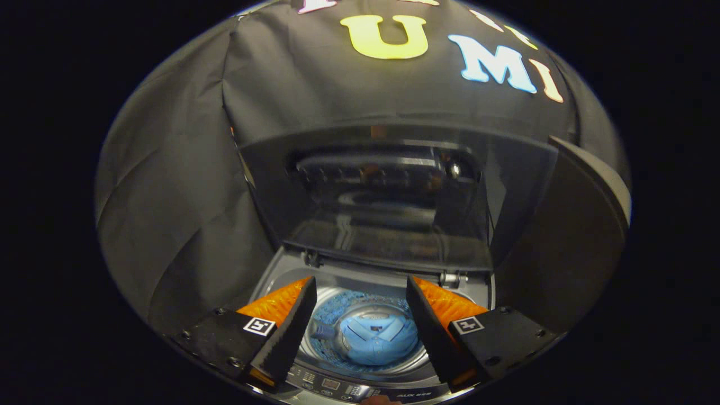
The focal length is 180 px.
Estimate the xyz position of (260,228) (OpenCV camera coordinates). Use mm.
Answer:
(-446, 116, 677)

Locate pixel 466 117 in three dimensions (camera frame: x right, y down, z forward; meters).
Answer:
(0.372, -0.369, 0.509)

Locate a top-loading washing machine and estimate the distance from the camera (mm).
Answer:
[282, 268], 281 mm

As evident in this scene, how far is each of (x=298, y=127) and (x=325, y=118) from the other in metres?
0.102

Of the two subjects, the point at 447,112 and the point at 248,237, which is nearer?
the point at 447,112

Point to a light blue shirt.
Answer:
(378, 339)

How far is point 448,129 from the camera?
114 millimetres

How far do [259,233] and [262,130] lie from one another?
47.8 cm

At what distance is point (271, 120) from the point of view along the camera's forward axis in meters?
0.507

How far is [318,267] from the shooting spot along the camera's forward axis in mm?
282

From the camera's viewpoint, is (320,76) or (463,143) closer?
(463,143)

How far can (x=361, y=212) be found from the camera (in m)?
0.197

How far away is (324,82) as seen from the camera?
46.3 cm

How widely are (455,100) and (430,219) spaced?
596 mm

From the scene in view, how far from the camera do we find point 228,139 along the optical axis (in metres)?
0.479

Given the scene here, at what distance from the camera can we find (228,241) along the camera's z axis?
53.1 cm

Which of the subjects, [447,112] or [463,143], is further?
[447,112]

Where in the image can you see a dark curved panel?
[567, 247]

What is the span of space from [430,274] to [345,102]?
61.1cm

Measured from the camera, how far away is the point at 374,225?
20.9 cm
